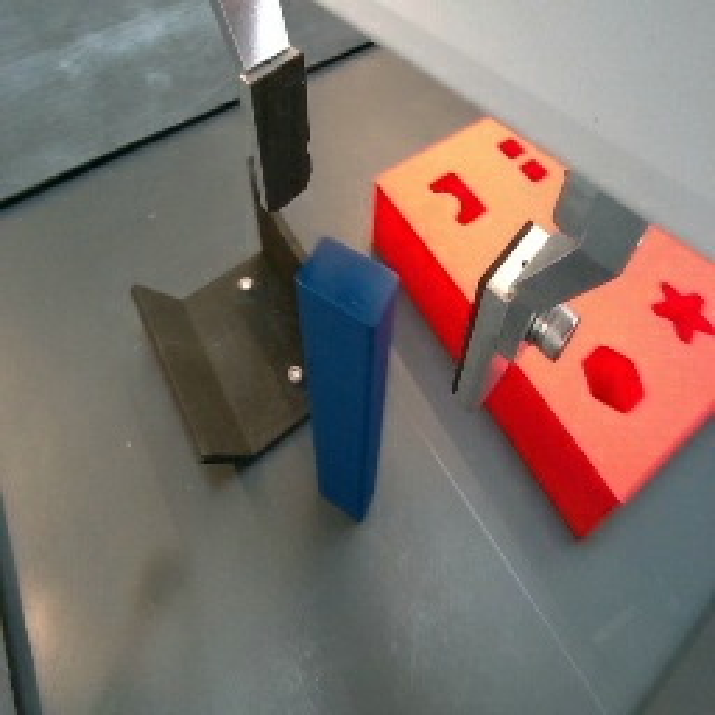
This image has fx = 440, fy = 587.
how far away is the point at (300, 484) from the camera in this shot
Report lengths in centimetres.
28.0
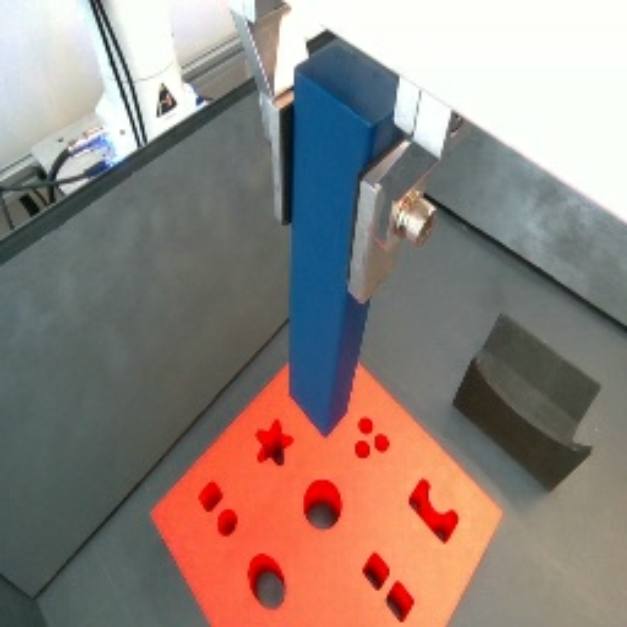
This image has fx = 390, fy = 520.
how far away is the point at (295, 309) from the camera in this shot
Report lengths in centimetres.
18.7
